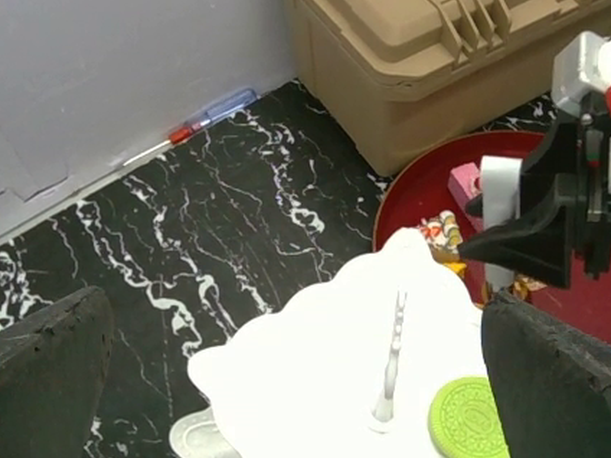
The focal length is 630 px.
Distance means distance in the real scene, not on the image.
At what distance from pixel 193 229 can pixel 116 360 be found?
0.522ft

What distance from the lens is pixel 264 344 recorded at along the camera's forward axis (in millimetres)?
322

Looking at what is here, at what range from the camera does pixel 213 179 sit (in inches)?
27.97

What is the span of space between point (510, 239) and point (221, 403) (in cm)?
22.8

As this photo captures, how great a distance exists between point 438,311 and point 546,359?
0.22 m

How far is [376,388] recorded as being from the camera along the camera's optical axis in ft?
1.03

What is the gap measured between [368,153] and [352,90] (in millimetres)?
82

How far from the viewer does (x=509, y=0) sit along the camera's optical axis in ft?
1.79

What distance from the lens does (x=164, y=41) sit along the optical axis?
66.8 cm

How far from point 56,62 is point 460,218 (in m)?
0.44

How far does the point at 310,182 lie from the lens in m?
0.70

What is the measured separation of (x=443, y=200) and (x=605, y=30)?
10.58 inches

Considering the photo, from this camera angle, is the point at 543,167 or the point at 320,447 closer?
the point at 320,447

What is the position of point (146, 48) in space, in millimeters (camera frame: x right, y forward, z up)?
(-170, 662, 193)

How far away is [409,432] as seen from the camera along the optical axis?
0.989 feet

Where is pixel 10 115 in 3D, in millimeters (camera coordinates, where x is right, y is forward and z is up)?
(-296, 622, 114)

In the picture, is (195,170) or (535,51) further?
(195,170)

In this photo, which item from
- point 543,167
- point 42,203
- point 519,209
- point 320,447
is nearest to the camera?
point 320,447

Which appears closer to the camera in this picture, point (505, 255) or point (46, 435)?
point (46, 435)

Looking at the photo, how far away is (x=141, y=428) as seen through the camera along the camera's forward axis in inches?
22.20

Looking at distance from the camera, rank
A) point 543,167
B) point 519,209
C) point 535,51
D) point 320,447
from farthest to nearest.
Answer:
point 535,51
point 519,209
point 543,167
point 320,447

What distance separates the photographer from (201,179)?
0.71 m

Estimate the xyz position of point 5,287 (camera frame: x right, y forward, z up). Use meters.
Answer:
(-0.314, 0.649, -0.061)
